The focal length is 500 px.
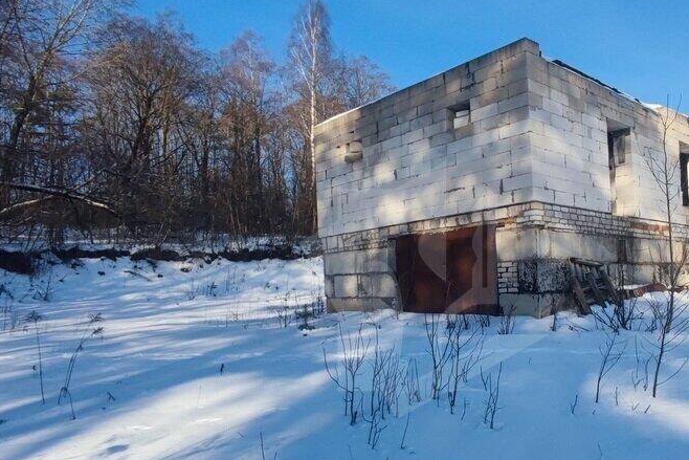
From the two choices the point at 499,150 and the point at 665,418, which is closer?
the point at 665,418

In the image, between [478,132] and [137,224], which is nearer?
[478,132]

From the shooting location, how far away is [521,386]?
10.8 ft

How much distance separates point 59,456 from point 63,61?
16701mm

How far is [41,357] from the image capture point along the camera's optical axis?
5.11 metres

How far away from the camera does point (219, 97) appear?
22.4 m

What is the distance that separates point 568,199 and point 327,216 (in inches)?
191

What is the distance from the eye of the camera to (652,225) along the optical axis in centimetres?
898

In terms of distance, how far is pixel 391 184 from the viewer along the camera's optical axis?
30.3 ft

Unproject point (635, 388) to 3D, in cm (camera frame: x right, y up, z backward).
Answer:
(197, -106, -302)

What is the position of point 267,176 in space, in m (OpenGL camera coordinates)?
(-3.15, 2.23, -23.69)

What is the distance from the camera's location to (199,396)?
3.54 metres

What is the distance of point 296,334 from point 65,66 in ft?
45.9

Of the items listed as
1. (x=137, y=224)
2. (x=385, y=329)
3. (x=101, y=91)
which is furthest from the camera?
(x=101, y=91)

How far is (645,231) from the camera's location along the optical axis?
882 centimetres

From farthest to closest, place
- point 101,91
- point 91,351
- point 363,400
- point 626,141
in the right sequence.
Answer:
point 101,91 → point 626,141 → point 91,351 → point 363,400

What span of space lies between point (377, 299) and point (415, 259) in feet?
3.90

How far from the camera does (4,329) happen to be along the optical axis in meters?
8.15

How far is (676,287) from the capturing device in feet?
25.0

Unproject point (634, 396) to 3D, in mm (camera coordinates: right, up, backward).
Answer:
(1871, -1066, -2878)

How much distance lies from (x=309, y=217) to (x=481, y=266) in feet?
49.3

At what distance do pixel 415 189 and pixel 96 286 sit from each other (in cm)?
918

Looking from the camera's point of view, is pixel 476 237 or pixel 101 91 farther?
pixel 101 91
